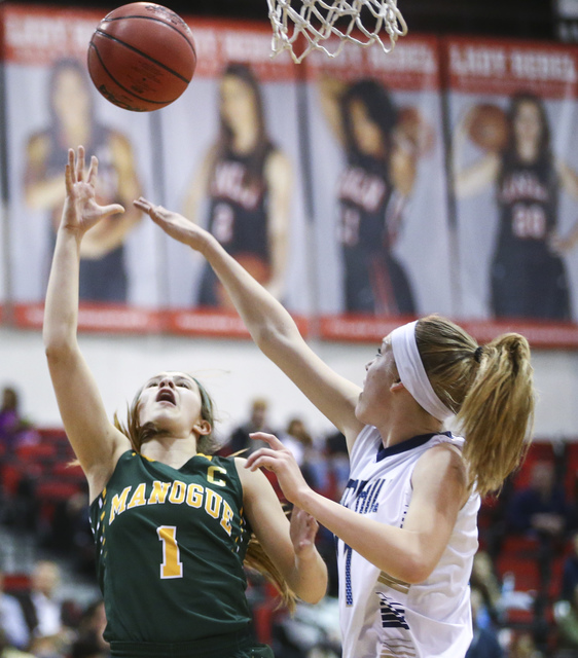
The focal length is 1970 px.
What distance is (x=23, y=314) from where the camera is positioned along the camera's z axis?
2242cm

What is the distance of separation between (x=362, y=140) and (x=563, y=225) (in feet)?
9.96

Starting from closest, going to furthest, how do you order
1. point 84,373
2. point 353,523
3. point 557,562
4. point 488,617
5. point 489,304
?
point 353,523 < point 84,373 < point 488,617 < point 557,562 < point 489,304

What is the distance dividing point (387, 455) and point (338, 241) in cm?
1859

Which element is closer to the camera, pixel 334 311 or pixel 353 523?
pixel 353 523

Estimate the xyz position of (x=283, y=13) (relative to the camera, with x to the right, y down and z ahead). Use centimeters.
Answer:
(-2, -122, 763)

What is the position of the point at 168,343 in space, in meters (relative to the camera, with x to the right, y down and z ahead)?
(-1.48, 0.18, 24.20)

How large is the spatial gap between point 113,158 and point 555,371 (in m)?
7.48

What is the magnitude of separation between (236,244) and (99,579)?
57.9ft

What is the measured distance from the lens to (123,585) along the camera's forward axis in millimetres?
5840

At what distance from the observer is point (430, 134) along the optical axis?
25328 millimetres

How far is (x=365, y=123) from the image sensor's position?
2492 cm

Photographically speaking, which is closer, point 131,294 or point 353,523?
point 353,523

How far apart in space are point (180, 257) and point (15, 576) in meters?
6.35

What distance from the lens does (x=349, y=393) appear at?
637cm

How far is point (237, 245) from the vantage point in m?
23.8

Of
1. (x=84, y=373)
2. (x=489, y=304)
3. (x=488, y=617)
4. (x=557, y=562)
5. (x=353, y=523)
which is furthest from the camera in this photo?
(x=489, y=304)

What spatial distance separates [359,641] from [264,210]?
61.0 feet

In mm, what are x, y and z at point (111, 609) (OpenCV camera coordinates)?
(-529, 836, 5879)

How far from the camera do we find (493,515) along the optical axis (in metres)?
22.2

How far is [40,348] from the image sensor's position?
77.3ft

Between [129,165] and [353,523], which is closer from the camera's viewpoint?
[353,523]

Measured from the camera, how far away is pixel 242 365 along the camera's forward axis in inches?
988
